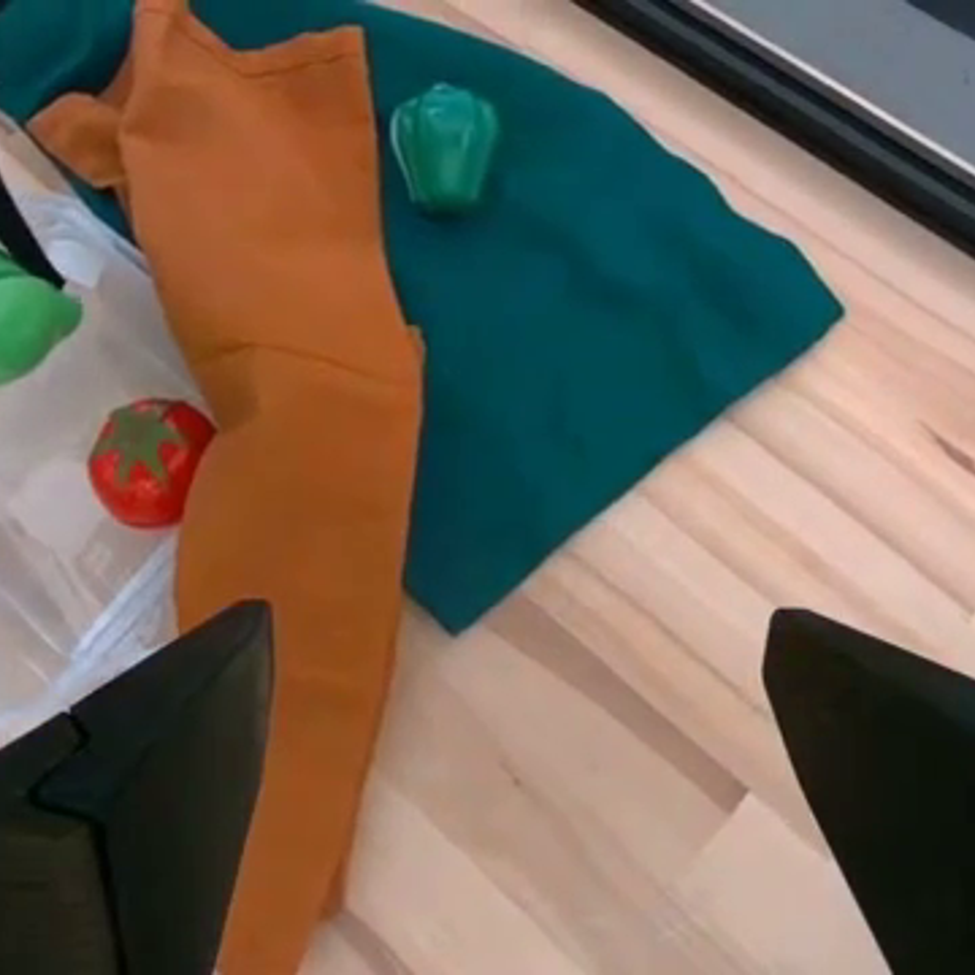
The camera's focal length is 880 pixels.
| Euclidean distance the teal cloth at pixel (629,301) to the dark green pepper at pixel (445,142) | 0.11 m |
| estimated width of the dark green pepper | 0.05 m |
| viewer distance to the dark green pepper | 0.39 m |
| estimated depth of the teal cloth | 0.40 m |
